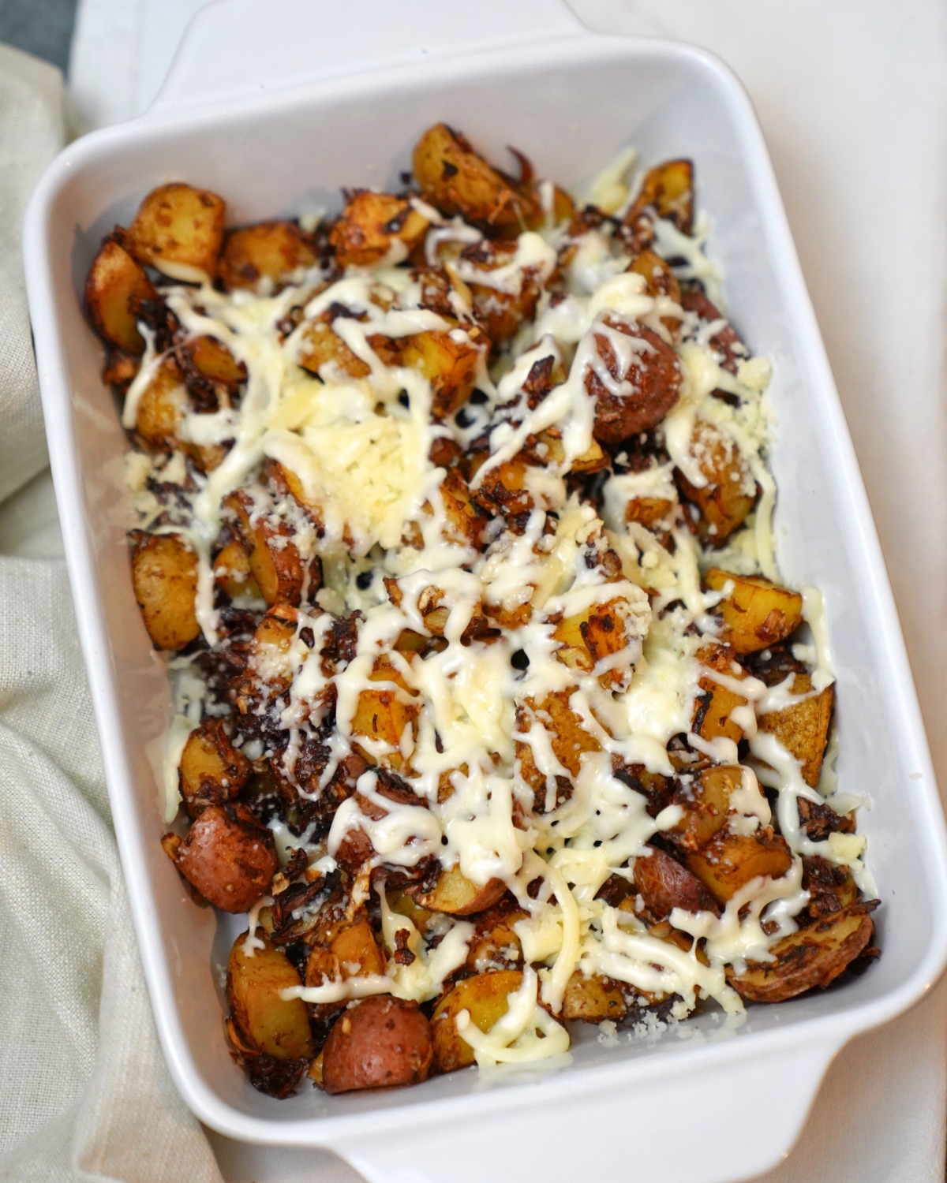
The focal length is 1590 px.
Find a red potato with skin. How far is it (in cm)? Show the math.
Position in the image: (641, 381)
Edges: (617, 442), (648, 328)
Apparent size = sqrt((648 - 617)^2 + (442 - 328)^2) = 118 px
True size ≈ 3.3 cm
Depth = focal length * true size / apparent size = 1590 * 3.3 / 118 = 44.5 cm
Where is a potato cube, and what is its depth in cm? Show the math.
Position in the image: (165, 587)
Edges: (155, 534), (177, 648)
Apparent size = sqrt((177 - 155)^2 + (648 - 534)^2) = 116 px
True size ≈ 3.3 cm
Depth = focal length * true size / apparent size = 1590 * 3.3 / 116 = 45.2 cm
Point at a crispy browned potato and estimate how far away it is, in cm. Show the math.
Position in the image: (806, 958)
Edges: (740, 994), (871, 922)
Apparent size = sqrt((871 - 740)^2 + (994 - 922)^2) = 149 px
True size ≈ 3.9 cm
Depth = focal length * true size / apparent size = 1590 * 3.9 / 149 = 41.6 cm
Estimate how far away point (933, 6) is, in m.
0.51
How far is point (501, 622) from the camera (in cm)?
43.3
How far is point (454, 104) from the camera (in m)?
0.46
